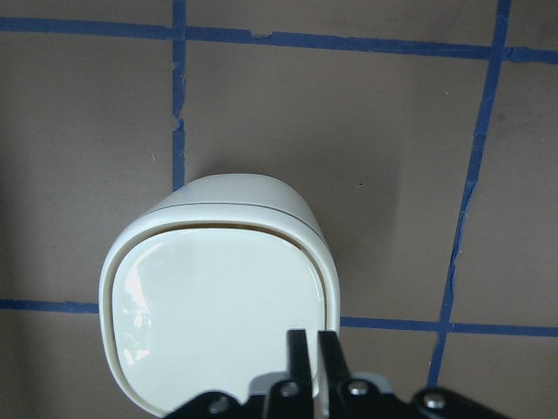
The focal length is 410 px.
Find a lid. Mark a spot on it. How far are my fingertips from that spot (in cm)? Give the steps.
Where the fingertips would meet: at (310, 355), depth ≈ 16.0 cm
Lid: at (207, 300), depth ≈ 21.3 cm
Forward = object depth − fingertip depth = 21.3 − 16.0 = 5.3 cm
Right of the fingertips ≈ -5.0 cm
Down from the fingertips ≈ -1.0 cm
Straight-line distance = √(forward² + right² + down²) = √(5.3² + (-5.0)² + (-1.0)²) = 7.4 cm
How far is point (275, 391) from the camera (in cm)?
11.3
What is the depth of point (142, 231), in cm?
19.8
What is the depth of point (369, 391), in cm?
11.2
